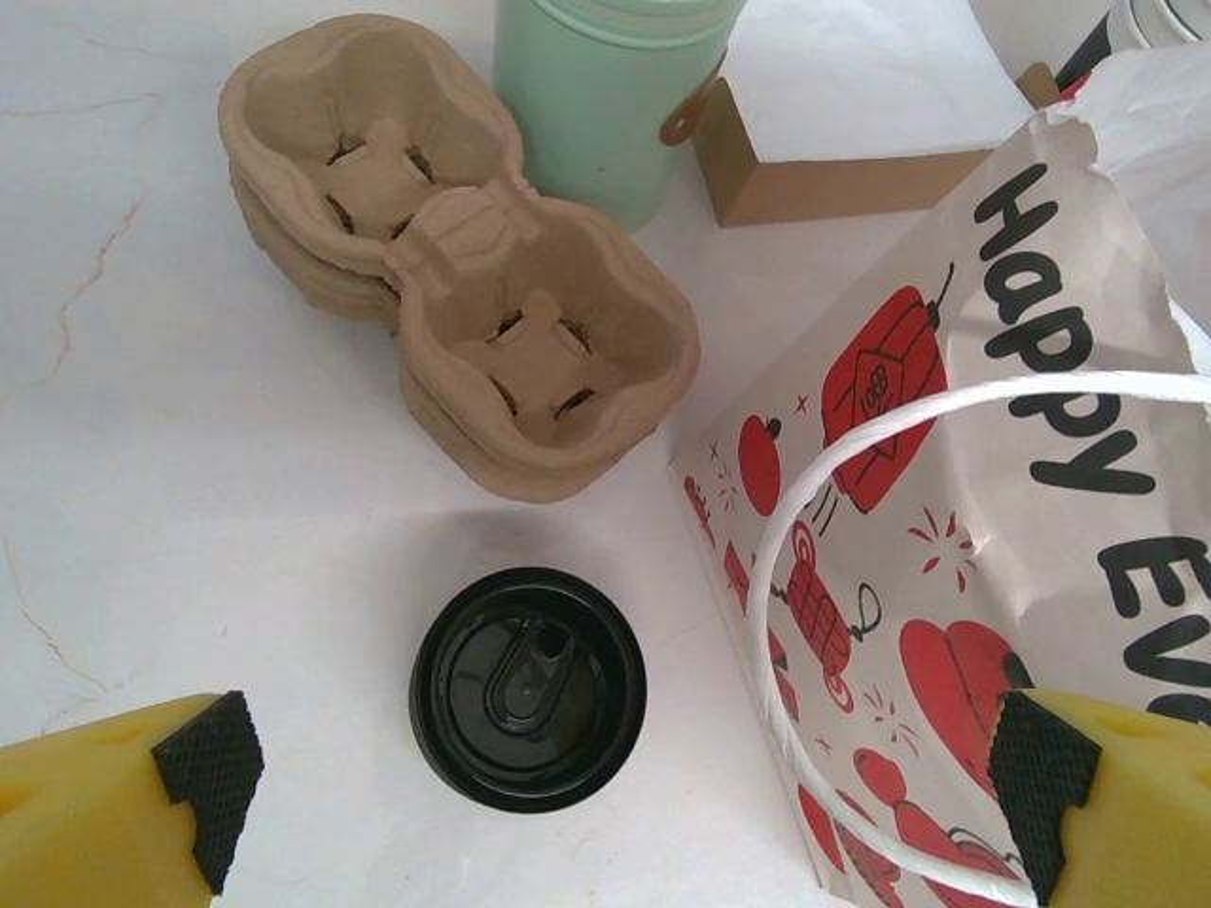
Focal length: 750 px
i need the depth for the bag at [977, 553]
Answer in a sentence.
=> The camera sees the bag at [977, 553] at a depth of 149 millimeters.
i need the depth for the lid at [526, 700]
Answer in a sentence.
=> The camera sees the lid at [526, 700] at a depth of 296 millimeters.
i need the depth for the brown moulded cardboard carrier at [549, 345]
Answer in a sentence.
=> The camera sees the brown moulded cardboard carrier at [549, 345] at a depth of 331 millimeters.
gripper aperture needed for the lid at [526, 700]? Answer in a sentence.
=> A gripper closing on the lid at [526, 700] needs an opening of about 90 millimeters.
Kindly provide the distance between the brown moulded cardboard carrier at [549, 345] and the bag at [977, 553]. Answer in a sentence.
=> The brown moulded cardboard carrier at [549, 345] and the bag at [977, 553] sit about 218 millimeters from each other.
